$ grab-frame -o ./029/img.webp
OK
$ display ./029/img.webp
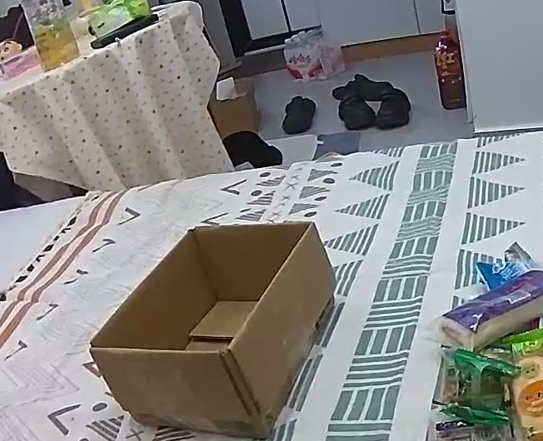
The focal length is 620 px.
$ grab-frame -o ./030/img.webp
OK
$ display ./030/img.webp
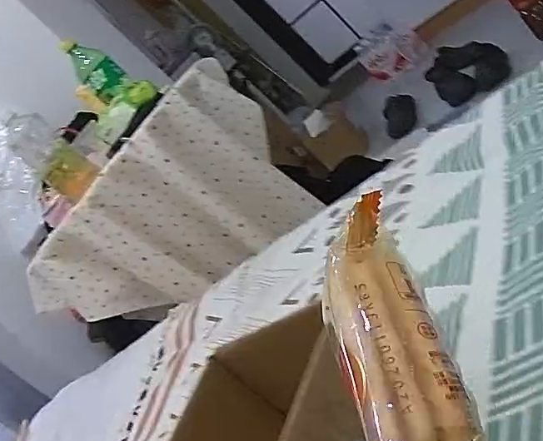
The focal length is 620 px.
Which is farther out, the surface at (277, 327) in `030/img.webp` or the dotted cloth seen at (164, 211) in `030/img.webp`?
the dotted cloth seen at (164, 211) in `030/img.webp`
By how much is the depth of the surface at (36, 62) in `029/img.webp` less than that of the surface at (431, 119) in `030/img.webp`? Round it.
67 centimetres
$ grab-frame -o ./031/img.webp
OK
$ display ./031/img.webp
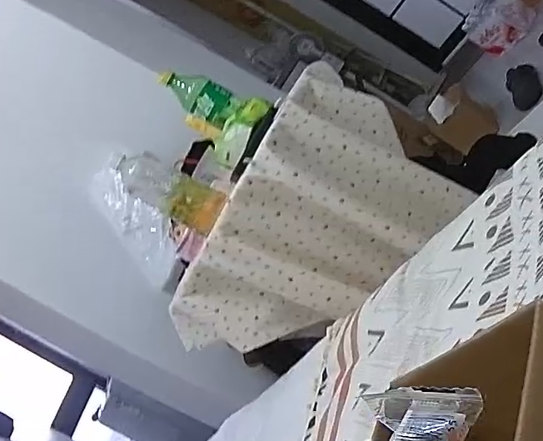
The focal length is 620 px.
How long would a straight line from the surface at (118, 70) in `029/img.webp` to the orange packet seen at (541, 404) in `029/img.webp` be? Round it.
approx. 104 centimetres
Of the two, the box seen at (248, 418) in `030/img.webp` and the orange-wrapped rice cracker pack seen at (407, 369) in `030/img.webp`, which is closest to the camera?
the orange-wrapped rice cracker pack
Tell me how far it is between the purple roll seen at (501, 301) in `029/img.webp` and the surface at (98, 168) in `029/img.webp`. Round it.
approx. 94 centimetres
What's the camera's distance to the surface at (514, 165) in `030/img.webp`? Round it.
approx. 51 centimetres
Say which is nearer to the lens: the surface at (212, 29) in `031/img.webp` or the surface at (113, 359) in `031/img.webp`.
the surface at (113, 359) in `031/img.webp`
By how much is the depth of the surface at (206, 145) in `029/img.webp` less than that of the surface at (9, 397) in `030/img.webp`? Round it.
96 centimetres
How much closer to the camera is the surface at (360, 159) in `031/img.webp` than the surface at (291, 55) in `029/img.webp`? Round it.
187 centimetres
